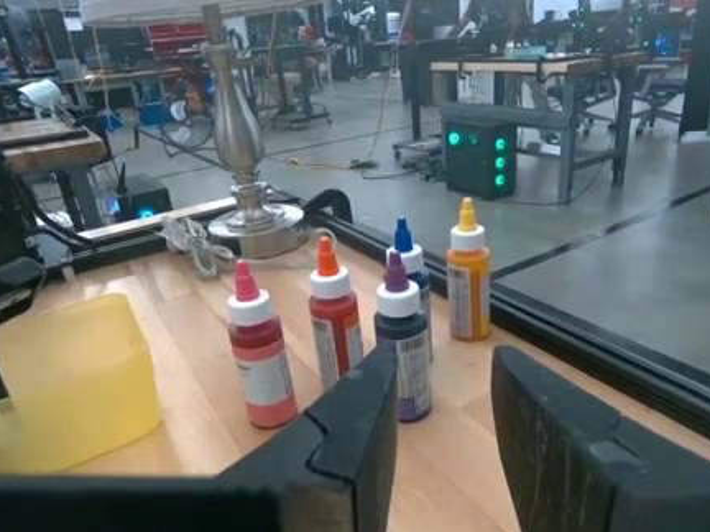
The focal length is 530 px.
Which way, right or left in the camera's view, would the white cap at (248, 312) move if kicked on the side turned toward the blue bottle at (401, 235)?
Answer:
left
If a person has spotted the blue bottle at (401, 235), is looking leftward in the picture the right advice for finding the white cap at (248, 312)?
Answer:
yes
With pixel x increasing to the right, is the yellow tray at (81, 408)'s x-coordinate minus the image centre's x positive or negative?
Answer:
negative
